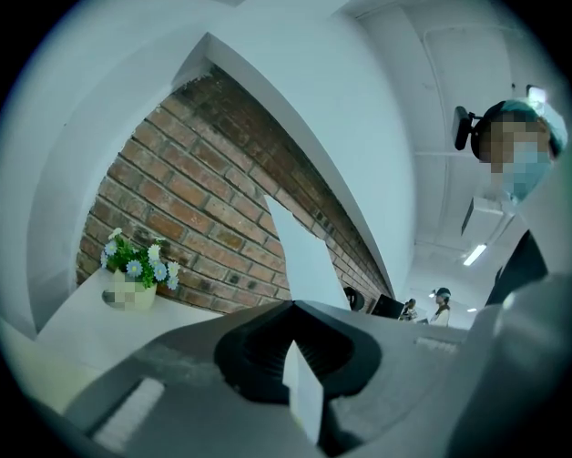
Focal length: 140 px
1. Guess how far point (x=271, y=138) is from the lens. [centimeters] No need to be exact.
I'd estimate 44 cm.
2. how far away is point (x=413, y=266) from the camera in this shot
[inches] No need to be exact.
That's 114 in.
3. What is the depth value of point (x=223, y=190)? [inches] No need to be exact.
Close to 15 in.
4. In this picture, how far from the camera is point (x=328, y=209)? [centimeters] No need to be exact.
It's about 67 cm away.
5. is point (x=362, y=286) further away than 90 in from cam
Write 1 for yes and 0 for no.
0
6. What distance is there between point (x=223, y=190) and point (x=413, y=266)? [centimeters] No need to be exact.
Somewhere around 465 cm.
